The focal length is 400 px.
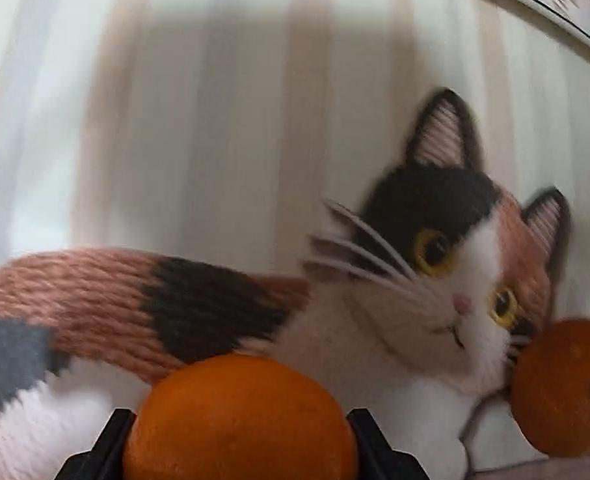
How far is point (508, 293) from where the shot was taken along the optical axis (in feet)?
0.469

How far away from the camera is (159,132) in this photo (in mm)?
117

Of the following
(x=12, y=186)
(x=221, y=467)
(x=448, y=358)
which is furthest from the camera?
(x=448, y=358)

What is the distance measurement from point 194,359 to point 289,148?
0.073 metres

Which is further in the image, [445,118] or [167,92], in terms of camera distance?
[445,118]

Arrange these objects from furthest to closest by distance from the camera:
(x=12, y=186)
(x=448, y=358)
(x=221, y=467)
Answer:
(x=448, y=358) > (x=12, y=186) > (x=221, y=467)

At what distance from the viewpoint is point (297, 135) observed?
0.416 feet

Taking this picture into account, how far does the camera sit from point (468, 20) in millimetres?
145

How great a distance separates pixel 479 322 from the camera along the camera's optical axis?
0.457ft

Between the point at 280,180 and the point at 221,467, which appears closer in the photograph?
the point at 221,467

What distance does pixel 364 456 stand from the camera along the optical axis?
3.54 inches

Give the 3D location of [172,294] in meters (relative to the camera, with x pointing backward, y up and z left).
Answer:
(-0.116, -0.016, 0.037)

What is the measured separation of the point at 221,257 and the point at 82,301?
46 millimetres

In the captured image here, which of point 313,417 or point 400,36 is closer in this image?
point 313,417

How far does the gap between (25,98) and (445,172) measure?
0.488 ft

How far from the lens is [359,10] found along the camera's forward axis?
13.4 cm

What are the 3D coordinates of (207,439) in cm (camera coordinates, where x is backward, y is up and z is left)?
(-7.8, -4.3, 1.9)

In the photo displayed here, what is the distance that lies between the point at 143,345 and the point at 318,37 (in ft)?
0.395

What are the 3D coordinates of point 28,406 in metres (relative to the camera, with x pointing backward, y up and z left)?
(-0.103, -0.053, 0.089)

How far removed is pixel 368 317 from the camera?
0.424 ft

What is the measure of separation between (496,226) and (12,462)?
20.3 centimetres

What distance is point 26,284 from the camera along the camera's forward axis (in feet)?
0.348

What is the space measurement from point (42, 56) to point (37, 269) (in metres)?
0.076
